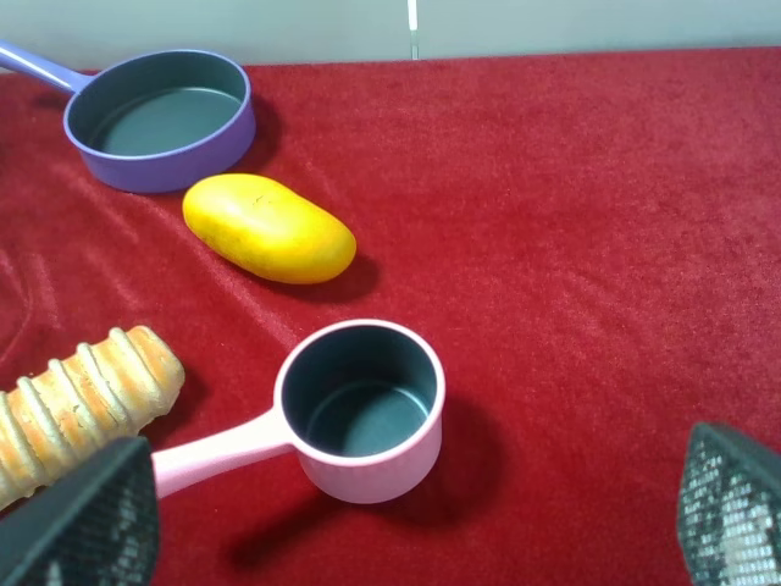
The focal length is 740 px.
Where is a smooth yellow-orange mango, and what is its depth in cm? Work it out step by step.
Pixel: (270, 230)
Edge pixels: (193, 185), (340, 273)
Size in pixels = √((340 − 193)² + (273 − 185)²) = 171 px
True size ≈ 11.4 cm
Distance = focal length × true size ÷ size in pixels = 740 × 11.4 ÷ 171 = 49.3 cm
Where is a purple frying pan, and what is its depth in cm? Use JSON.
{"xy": [159, 119], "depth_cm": 62.0}
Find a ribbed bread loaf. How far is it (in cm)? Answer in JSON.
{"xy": [79, 409], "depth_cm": 40.4}
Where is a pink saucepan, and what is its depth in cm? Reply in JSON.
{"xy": [360, 409], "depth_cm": 43.1}
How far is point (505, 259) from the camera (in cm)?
50.3
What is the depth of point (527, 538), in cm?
38.1
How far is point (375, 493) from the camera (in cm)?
38.2
